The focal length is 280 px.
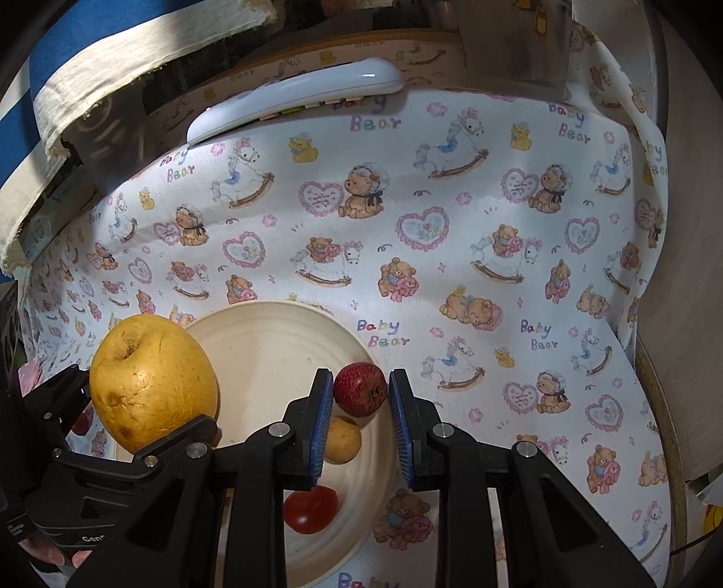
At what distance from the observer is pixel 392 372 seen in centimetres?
11.4

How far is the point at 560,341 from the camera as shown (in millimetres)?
187

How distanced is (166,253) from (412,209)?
0.204m

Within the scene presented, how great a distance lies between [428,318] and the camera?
0.665ft

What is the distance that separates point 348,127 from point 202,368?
0.520 ft

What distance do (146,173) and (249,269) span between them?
12.1 centimetres

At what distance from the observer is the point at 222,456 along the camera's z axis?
2.57 inches

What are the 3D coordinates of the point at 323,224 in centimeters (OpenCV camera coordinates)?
(-2.5, -5.4, 17.8)

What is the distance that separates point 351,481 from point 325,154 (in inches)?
6.99

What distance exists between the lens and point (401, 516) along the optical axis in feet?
0.356

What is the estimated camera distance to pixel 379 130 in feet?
0.429

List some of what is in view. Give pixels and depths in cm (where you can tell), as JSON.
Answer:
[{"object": "pear", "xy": [152, 385], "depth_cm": 10.4}, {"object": "small dark red fruit", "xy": [360, 388], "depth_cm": 11.4}, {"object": "plate", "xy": [271, 326], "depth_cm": 19.2}, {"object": "white remote", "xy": [294, 102], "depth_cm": 11.4}, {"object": "striped cloth", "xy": [91, 68]}]

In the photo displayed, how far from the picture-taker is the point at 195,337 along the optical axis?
0.617ft

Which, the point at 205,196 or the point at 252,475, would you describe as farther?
the point at 205,196

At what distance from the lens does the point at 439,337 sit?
0.190 meters

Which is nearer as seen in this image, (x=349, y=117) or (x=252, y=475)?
(x=252, y=475)

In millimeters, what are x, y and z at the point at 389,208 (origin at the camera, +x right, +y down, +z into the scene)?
(18, -62, 170)

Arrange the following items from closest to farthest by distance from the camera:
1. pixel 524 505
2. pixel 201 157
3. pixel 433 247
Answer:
pixel 524 505
pixel 201 157
pixel 433 247
